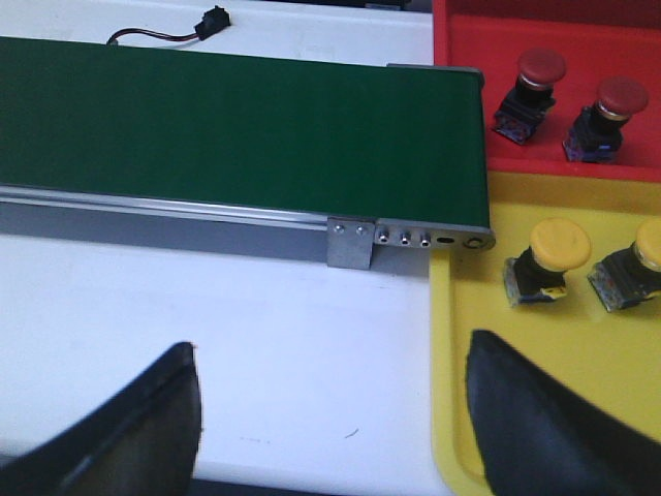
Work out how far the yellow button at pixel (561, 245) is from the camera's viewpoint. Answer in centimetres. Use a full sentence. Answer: From where the picture was taken, the yellow button at pixel (561, 245) is about 32.7 cm away.
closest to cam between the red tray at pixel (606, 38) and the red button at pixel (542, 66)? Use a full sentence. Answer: Of the red tray at pixel (606, 38) and the red button at pixel (542, 66), nearest the camera position is the red button.
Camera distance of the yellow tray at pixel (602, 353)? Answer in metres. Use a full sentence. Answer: The depth of the yellow tray at pixel (602, 353) is 0.366 m.
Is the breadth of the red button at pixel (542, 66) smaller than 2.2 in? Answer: yes
